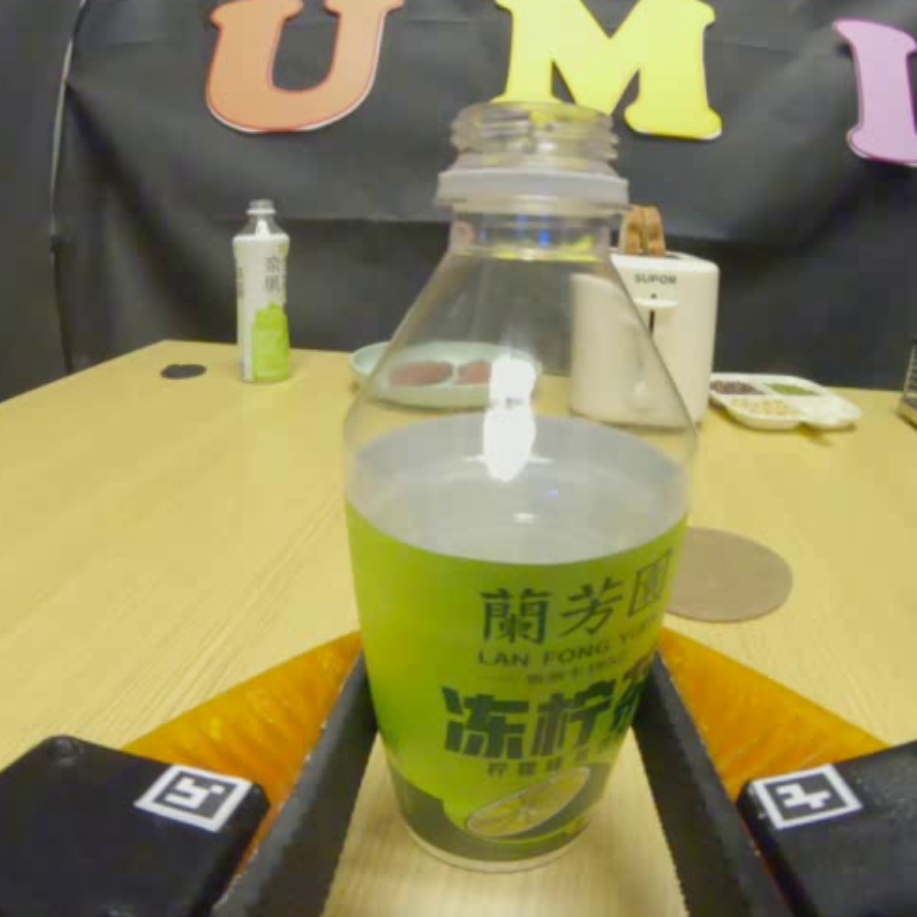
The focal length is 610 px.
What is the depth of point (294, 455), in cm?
42.0
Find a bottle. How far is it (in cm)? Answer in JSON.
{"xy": [519, 465], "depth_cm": 8.8}
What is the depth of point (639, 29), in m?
0.711
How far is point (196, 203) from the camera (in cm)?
73.8
